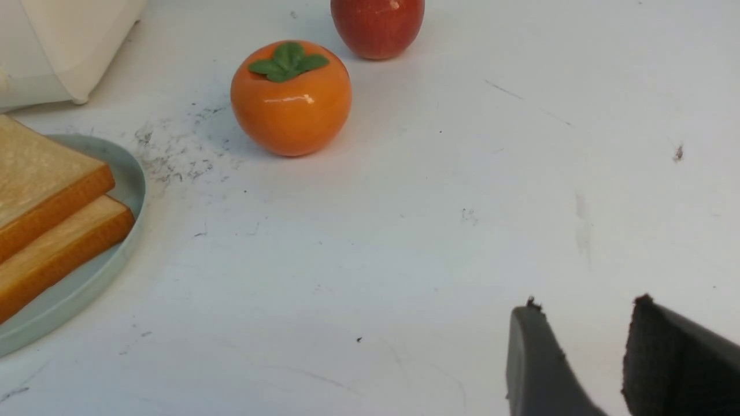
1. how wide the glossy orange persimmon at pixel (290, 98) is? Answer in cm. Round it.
8
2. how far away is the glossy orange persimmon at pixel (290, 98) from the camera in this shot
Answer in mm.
333
